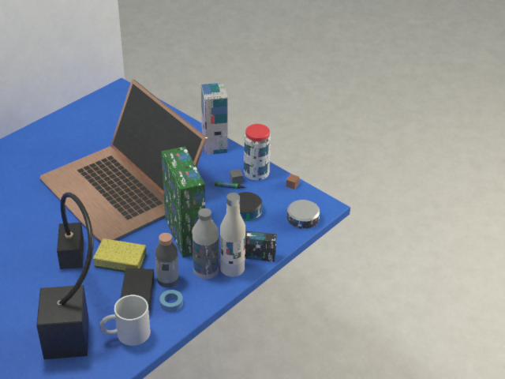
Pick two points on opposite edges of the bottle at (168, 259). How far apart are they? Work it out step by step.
True span ≈ 5.2 cm
Edges: (155, 260), (177, 259)
Span in pixels = √((177 - 155)² + (260 - 259)²) = 22 px
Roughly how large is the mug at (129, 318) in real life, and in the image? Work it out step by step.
True span ≈ 10.5 cm
Edges: (119, 339), (141, 297)
Span in pixels = √((141 - 119)² + (339 - 297)²) = 47 px
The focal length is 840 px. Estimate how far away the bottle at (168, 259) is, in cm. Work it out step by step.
Distance = focal length × true span / span in pixels = 840 × 5.2 / 22 = 198.5 cm
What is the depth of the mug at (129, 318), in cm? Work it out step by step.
Distance = focal length × true span / span in pixels = 840 × 10.5 / 47 = 187.7 cm
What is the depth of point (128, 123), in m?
2.368
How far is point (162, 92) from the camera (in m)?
4.201
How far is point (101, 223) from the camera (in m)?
2.174
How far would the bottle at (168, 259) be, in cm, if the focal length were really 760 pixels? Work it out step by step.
Distance = focal length × true span / span in pixels = 760 × 5.2 / 22 = 179.6 cm
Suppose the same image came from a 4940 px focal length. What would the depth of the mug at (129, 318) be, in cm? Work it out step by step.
Distance = focal length × true span / span in pixels = 4940 × 10.5 / 47 = 1103.6 cm
